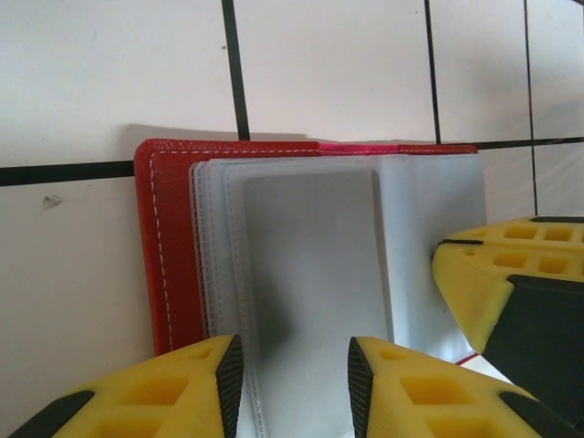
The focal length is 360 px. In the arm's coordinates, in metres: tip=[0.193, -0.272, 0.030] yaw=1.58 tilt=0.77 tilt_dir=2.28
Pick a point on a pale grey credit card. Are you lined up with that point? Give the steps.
Pale grey credit card: pixel (310, 265)
Spot straight below the gripper: (272, 341)
Gap right in the image: about 0.013 m
Gap up in the image: about 0.021 m
Image right, in the arm's axes = (cos(yaw), sin(yaw)) = (cos(1.58), sin(1.58)) = (-0.009, 1.000)
Image up, in the arm's axes = (-sin(yaw), cos(yaw)) = (-1.000, -0.009)
Move = gap right * image right + gap up * image up = 0.013 * (-0.009, 1.000) + 0.021 * (-1.000, -0.009) = (-0.021, 0.013) m
New position = tip + move = (0.193, -0.272) + (-0.021, 0.013) = (0.172, -0.259) m
Length of the move = sqrt((-0.021)^2 + 0.013^2) = 0.025 m
Lined up (within 0.02 m)? 0.025 >= 0.02, so no
